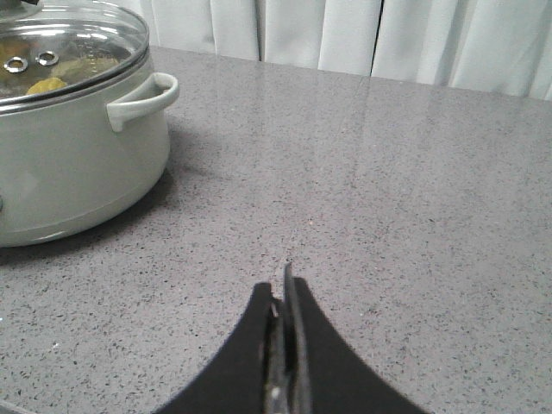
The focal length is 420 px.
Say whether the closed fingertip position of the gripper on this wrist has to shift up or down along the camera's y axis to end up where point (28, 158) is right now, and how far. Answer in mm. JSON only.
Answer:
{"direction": "up", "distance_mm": 60}

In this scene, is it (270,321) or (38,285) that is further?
(38,285)

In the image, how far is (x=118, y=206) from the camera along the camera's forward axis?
0.38m

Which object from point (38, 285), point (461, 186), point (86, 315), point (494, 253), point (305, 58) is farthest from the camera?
point (305, 58)

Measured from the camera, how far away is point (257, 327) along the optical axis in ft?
0.29

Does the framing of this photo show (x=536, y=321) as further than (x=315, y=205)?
No

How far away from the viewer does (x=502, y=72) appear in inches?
25.93

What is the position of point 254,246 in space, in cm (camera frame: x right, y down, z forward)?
(-1.8, 4.5, 38.6)

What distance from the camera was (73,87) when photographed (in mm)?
312

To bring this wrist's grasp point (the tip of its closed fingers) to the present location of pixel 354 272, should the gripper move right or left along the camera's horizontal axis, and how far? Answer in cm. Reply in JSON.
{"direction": "right", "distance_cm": 6.6}

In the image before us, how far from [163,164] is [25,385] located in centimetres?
22.3

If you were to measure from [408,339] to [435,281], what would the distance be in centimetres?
6.7

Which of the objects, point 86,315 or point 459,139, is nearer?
point 86,315

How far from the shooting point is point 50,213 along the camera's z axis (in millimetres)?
343

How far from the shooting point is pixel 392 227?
41.1 centimetres

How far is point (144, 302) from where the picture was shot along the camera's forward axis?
1.090 feet

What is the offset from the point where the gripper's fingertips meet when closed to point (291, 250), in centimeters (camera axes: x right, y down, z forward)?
(1.3, 1.6, 26.5)

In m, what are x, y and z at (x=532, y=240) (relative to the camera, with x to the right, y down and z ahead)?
(0.242, 0.040, 0.401)

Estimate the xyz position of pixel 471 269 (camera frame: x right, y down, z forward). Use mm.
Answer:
(171, 62, 369)

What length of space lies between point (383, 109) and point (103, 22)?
1.268 feet

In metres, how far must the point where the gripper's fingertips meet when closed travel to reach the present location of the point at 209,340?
0.21

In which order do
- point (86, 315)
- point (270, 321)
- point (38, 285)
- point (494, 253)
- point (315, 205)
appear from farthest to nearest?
1. point (315, 205)
2. point (494, 253)
3. point (38, 285)
4. point (86, 315)
5. point (270, 321)

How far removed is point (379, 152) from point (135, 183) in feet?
0.97

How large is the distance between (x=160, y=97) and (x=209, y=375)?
305 mm

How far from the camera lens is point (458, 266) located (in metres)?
0.37

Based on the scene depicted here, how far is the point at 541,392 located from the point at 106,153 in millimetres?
360

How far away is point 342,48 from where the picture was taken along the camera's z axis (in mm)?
716
